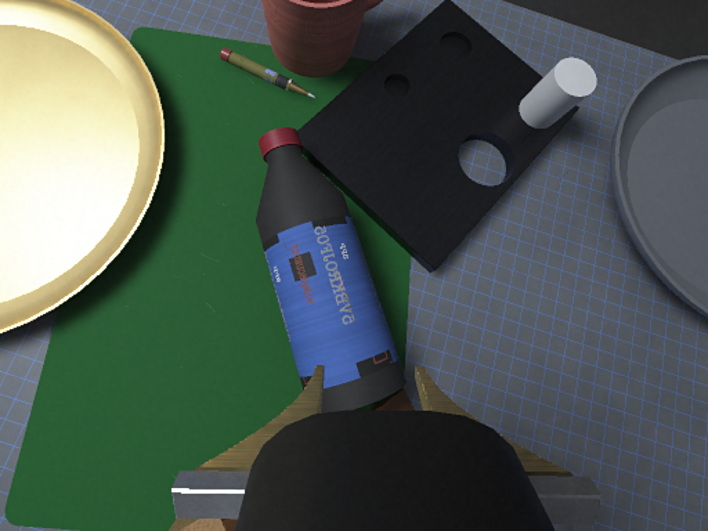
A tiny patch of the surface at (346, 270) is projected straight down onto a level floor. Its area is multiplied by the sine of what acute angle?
Roughly 65 deg.

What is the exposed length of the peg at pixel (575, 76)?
Roughly 48 millimeters.

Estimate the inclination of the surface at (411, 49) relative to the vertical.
Roughly 90 deg.

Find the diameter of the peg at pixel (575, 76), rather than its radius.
Roughly 32 millimeters.

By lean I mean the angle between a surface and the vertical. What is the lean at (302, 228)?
Roughly 80 deg.

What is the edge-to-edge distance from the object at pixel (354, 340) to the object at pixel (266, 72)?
Roughly 54 millimeters.

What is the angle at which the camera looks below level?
Roughly 78 deg.

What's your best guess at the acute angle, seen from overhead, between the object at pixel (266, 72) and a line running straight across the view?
Roughly 25 deg.

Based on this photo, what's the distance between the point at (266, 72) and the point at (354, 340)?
Roughly 228 millimeters.

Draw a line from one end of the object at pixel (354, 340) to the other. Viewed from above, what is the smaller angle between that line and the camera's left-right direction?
Roughly 72 deg.

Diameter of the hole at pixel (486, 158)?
Roughly 47 millimeters.

